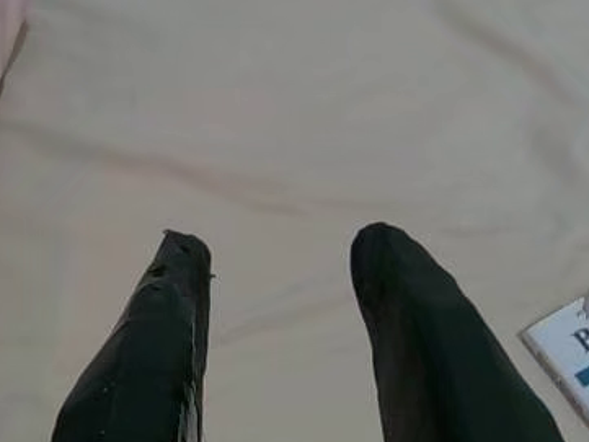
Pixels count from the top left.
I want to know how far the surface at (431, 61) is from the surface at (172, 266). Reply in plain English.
Taking depth into account, the surface at (431, 61) and the surface at (172, 266) are 49.2 centimetres apart.
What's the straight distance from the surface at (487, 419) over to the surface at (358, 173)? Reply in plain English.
In the real scene, the surface at (487, 419) and the surface at (358, 173) are separated by 42.2 centimetres, point to point.
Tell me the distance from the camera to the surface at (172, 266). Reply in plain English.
The depth of the surface at (172, 266) is 9.5 centimetres.
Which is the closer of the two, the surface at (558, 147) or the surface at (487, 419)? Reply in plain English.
Of the two, the surface at (558, 147) and the surface at (487, 419), the one nearest the camera is the surface at (487, 419).
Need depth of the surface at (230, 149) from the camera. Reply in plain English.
The surface at (230, 149) lies at roughly 49.9 centimetres from the camera.
